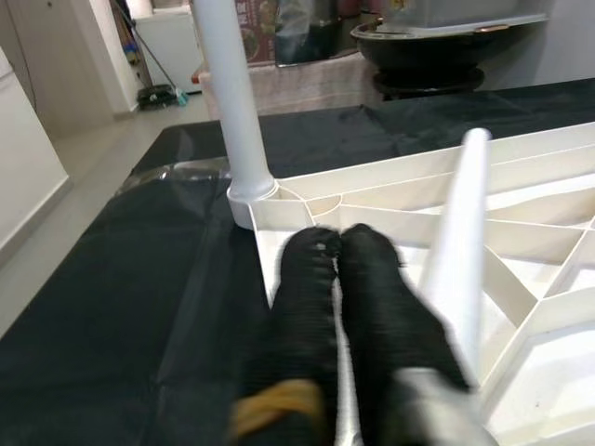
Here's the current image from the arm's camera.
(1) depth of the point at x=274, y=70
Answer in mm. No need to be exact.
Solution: 1070
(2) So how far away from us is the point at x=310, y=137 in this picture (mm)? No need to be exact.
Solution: 538
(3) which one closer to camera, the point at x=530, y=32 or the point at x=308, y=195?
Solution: point at x=308, y=195
